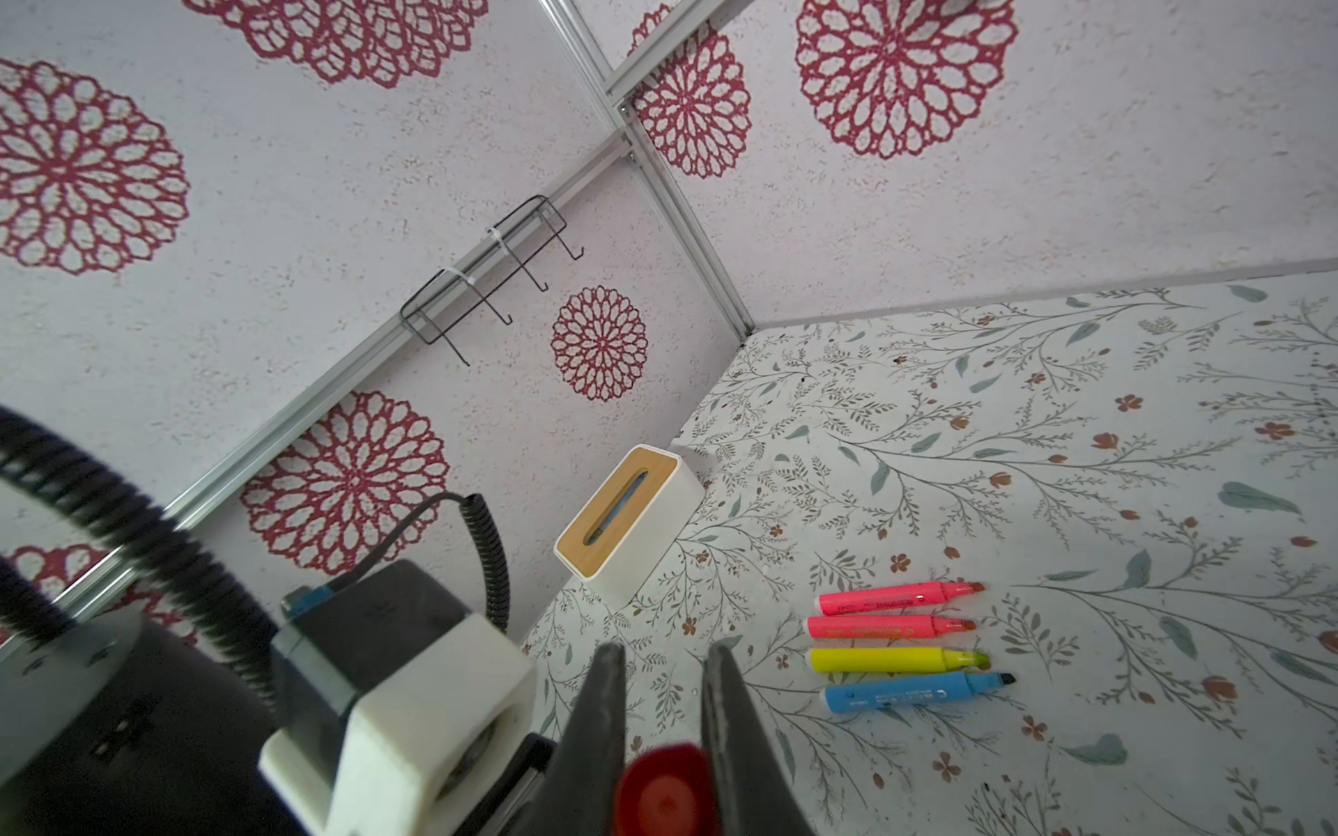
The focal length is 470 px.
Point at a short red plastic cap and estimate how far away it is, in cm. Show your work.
Position in the image: (663, 793)
Opposite edges: (617, 790), (713, 790)
Span in the image = 713 - 617 = 96 px
Actual span ≈ 1.3 cm
Distance = focal length · actual span / span in the image = 470 · 1.3 / 96 = 6.4 cm
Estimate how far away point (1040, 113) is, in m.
0.431
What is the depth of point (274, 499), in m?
0.522
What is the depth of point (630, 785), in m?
0.061
